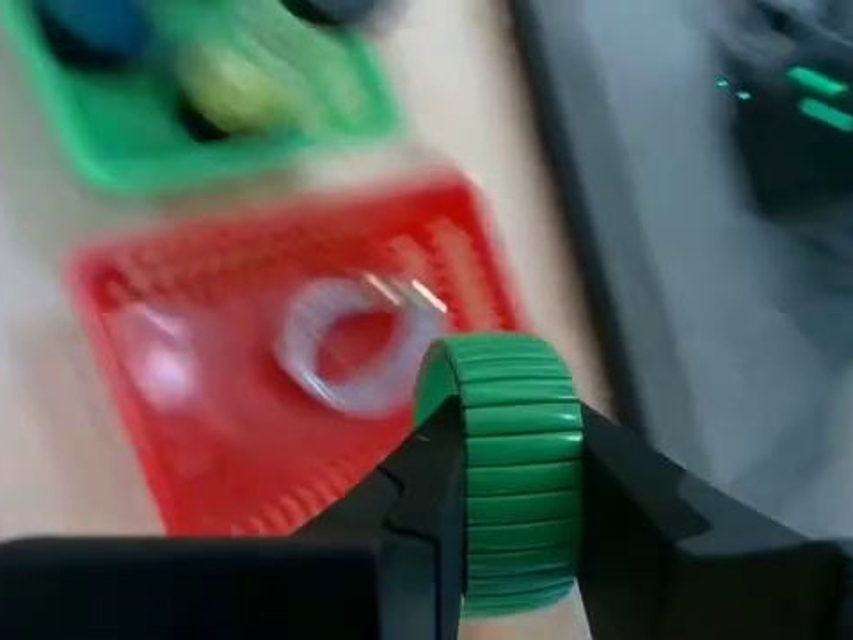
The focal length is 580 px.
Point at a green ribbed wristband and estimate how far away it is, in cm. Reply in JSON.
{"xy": [500, 370], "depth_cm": 9.4}
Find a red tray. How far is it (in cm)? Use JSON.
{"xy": [271, 472], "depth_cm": 22.8}
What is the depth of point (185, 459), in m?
0.210
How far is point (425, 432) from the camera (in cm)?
8.8
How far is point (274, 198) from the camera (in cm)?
25.0
